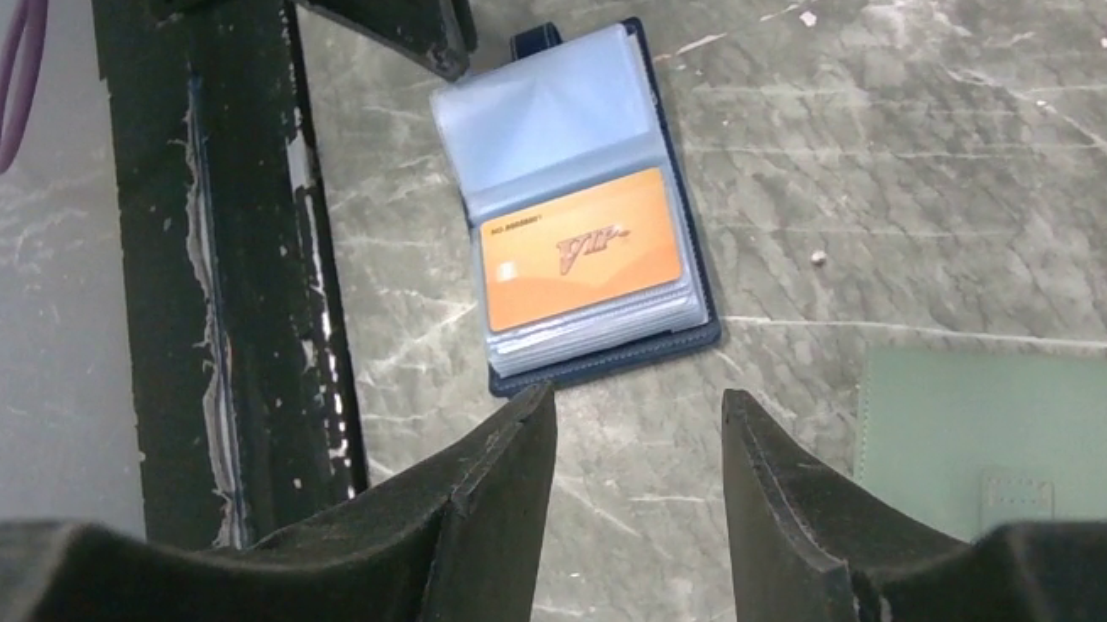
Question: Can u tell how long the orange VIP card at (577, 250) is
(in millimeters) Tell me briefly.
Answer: Roughly 86mm.

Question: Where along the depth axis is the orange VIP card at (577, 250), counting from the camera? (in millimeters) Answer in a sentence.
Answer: I'd estimate 313mm.

